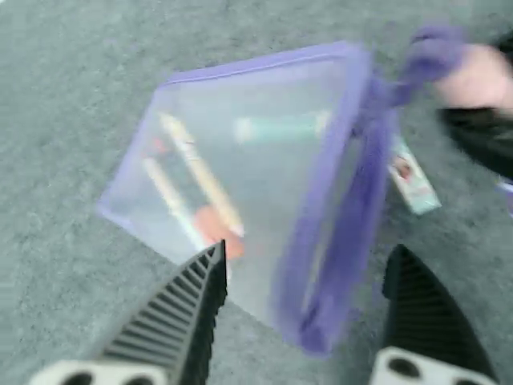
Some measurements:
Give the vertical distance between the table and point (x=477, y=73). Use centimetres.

~16.3 cm

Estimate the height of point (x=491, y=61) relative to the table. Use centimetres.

~16.1 cm

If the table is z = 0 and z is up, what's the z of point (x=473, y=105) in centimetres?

~15.6 cm

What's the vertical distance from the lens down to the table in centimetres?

~26.2 cm

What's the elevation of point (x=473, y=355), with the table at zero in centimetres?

~17.0 cm

